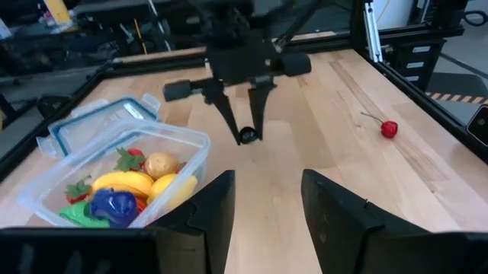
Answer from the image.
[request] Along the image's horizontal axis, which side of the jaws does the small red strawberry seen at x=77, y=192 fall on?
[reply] left
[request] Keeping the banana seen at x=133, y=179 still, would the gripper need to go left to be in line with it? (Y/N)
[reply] Y
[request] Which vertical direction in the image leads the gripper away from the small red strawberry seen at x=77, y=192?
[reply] up
